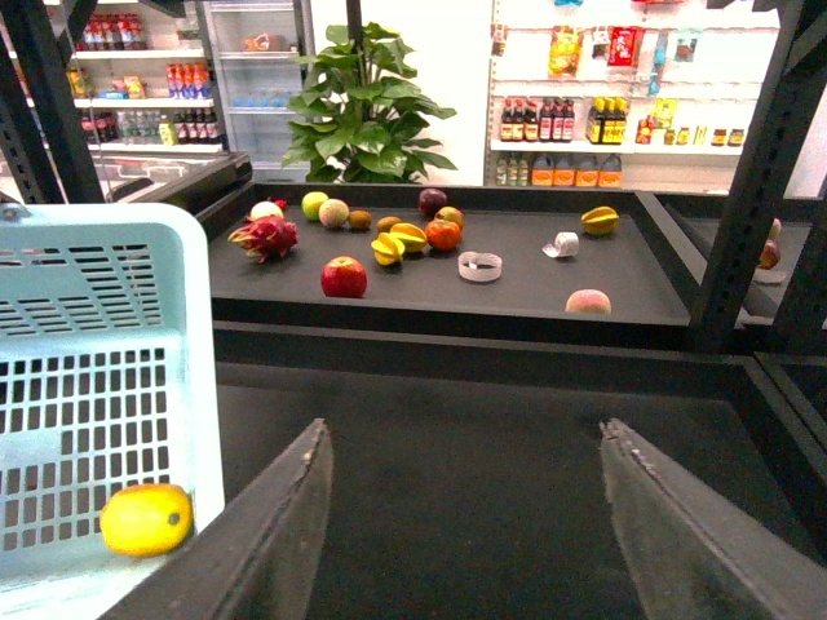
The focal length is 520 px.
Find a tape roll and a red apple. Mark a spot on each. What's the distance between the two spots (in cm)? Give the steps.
Tape roll: at (478, 265), depth ~ 116.7 cm
Red apple: at (343, 275), depth ~ 103.9 cm
Gap across the image ~ 29.1 cm
Depth gap = 116.7 - 103.9 = 12.8 cm
Straight-line distance = sqrt(gap across the image**2 + depth gap**2) = sqrt(29.1**2 + 12.8**2) = 31.8 cm
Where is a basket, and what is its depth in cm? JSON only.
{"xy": [105, 322], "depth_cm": 48.1}
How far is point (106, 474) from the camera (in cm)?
47.2
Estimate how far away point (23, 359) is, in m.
0.478
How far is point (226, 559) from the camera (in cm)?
6.6
